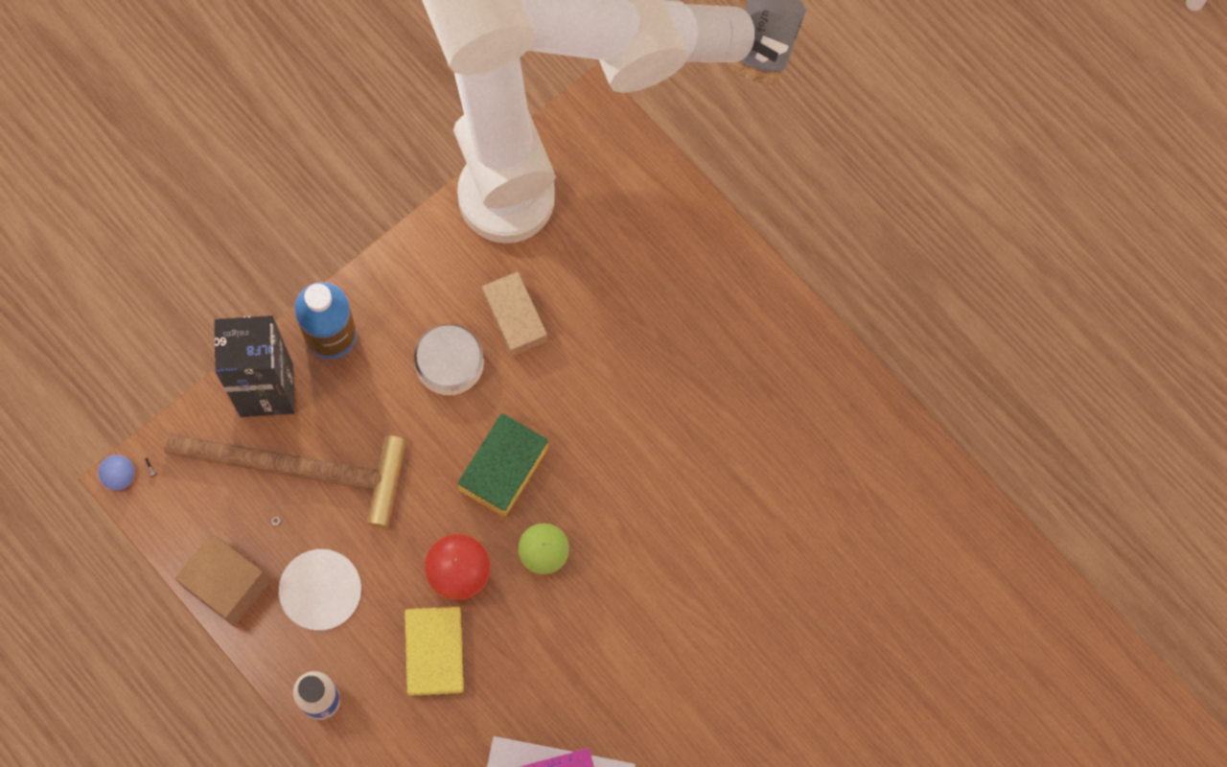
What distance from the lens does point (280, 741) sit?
3.06 meters

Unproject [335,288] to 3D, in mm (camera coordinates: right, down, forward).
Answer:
(-333, -115, 2472)

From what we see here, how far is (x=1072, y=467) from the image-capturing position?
126.74 inches

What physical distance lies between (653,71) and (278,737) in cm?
129.7

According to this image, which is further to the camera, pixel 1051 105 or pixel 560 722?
pixel 1051 105

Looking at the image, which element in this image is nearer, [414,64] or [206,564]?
[206,564]

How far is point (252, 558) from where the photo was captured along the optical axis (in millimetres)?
2495

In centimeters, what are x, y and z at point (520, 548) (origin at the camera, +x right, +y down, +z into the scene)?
(-11.1, 19.8, 246.8)

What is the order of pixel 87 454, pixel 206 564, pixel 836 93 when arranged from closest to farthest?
pixel 206 564 → pixel 87 454 → pixel 836 93

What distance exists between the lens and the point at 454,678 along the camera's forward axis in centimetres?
244.0

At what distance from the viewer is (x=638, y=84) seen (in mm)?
2296

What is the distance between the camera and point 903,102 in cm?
337.6

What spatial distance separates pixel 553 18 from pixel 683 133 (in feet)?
4.07

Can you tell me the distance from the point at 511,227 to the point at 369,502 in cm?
38.7

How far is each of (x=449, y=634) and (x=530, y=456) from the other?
0.23 metres

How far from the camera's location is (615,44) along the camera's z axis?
2214 mm

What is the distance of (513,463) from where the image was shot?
8.195ft

